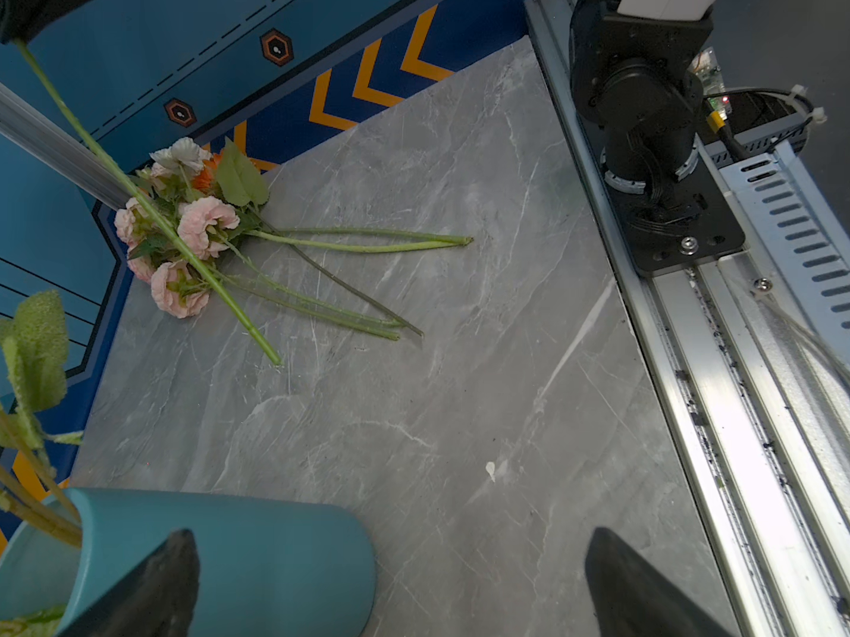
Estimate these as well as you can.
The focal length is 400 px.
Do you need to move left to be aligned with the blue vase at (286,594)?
yes
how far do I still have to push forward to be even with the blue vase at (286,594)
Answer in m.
0.079 m
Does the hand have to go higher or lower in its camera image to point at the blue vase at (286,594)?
down
